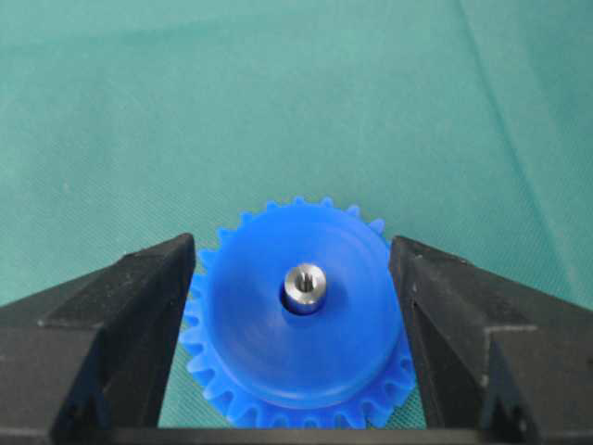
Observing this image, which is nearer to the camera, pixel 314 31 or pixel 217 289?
pixel 217 289

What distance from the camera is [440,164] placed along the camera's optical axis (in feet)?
0.791

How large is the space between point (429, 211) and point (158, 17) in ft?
0.513

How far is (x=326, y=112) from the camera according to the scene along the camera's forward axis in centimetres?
25.5

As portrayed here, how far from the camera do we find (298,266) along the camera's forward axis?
16.9 cm

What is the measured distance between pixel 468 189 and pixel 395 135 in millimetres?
37

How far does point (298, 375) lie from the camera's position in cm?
16.4

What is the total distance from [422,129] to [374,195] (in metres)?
0.037

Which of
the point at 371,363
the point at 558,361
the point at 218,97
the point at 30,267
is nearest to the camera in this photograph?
the point at 558,361

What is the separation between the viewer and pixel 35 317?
9.7 centimetres

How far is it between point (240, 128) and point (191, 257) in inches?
4.38

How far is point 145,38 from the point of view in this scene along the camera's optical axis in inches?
10.91

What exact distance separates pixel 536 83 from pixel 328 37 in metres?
0.092

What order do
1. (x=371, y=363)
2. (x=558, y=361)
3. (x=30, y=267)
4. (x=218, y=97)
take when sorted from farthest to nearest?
(x=218, y=97), (x=30, y=267), (x=371, y=363), (x=558, y=361)

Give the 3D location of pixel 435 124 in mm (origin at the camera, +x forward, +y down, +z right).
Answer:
(249, -44, 59)

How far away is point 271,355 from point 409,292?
0.046 metres

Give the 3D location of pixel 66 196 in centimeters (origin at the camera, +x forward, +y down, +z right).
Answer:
(24.4, -1.4, -9.2)

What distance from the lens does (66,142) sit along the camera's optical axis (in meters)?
0.255

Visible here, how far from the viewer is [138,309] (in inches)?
4.46

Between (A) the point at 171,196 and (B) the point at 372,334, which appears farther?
(A) the point at 171,196

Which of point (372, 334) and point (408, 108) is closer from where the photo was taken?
point (372, 334)

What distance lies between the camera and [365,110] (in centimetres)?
25.4

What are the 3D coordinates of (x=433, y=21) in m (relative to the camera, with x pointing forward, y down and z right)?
(0.273, -0.095, 0.064)
